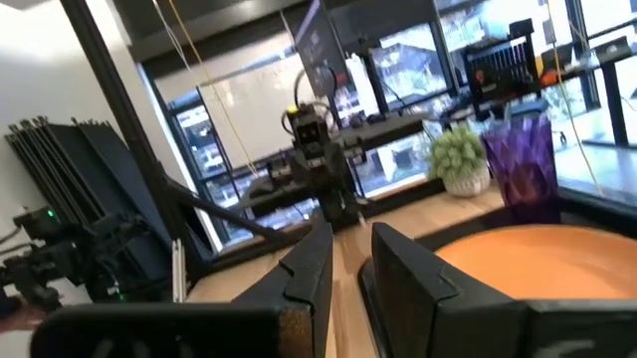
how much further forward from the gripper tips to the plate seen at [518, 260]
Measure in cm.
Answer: 25.8 centimetres.
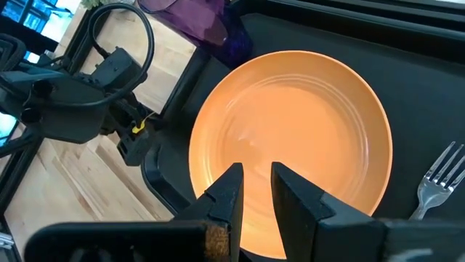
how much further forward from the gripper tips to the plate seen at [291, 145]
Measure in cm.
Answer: 19.0 centimetres.
